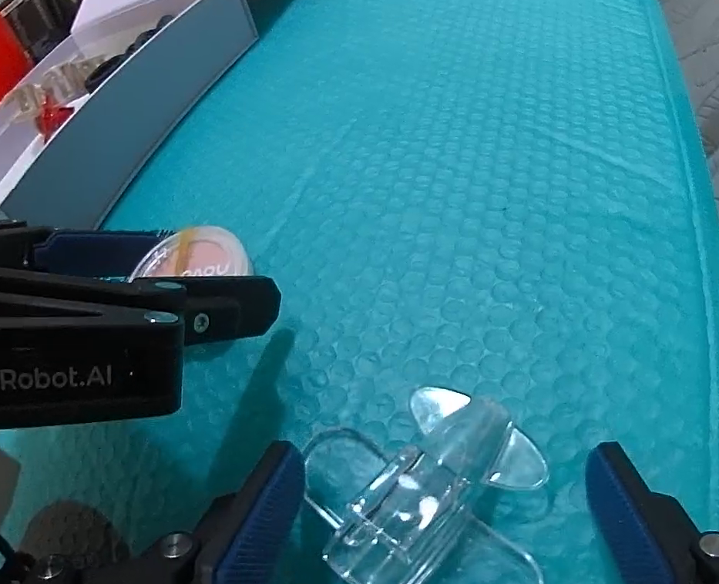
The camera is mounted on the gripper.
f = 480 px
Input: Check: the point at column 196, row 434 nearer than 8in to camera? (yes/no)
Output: Yes
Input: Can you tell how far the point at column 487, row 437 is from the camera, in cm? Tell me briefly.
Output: The point at column 487, row 437 sits 12.0cm from the camera.
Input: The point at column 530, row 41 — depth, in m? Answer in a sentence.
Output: In this image, the depth of the point at column 530, row 41 is roughly 0.219m.
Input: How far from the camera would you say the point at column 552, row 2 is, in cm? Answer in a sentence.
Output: Along the camera's viewing axis, the point at column 552, row 2 is 23.8cm out.
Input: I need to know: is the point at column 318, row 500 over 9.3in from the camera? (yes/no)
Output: No
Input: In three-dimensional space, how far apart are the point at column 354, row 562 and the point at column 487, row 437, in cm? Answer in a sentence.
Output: Measured in 3D, the distance from the point at column 354, row 562 to the point at column 487, row 437 is 5.1cm.
